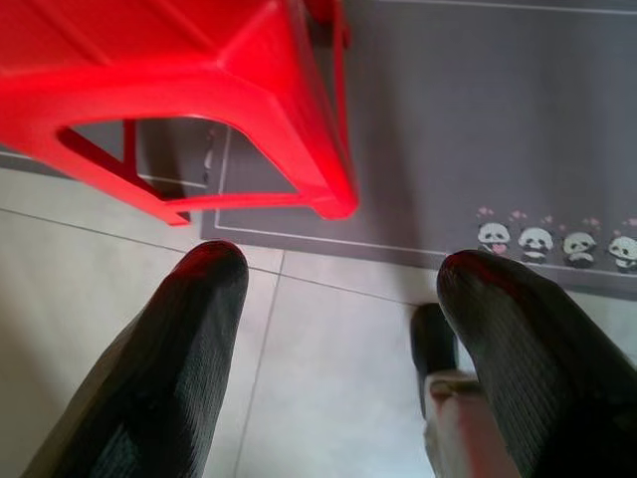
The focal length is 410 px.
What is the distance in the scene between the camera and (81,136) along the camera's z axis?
425mm

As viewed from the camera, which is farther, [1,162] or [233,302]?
[1,162]

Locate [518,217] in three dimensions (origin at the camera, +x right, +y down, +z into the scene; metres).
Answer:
(0.310, -0.030, 0.629)

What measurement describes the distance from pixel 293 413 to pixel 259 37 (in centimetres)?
59.0

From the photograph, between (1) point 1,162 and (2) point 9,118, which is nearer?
(2) point 9,118

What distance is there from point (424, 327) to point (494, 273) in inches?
22.50

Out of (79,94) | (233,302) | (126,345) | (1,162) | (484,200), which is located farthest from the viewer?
(1,162)

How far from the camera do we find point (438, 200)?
0.643 meters

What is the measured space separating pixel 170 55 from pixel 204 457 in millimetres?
229

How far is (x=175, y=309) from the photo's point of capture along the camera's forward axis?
67mm

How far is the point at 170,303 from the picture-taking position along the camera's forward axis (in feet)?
0.224

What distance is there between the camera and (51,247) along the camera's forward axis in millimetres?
762

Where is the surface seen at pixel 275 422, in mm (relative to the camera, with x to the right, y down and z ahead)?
(-75, 308, 663)

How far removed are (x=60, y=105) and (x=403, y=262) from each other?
1.643 feet

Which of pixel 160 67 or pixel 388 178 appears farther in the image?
pixel 388 178

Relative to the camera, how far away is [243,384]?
672mm

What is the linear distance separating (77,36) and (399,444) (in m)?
0.660

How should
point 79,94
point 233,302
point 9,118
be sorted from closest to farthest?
point 233,302
point 79,94
point 9,118

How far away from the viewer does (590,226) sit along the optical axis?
0.618 m

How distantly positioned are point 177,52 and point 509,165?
0.553m

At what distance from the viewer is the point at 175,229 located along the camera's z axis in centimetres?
70.8

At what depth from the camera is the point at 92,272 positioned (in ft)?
2.428

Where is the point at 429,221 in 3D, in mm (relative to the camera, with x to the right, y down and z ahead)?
(174, -25, 644)
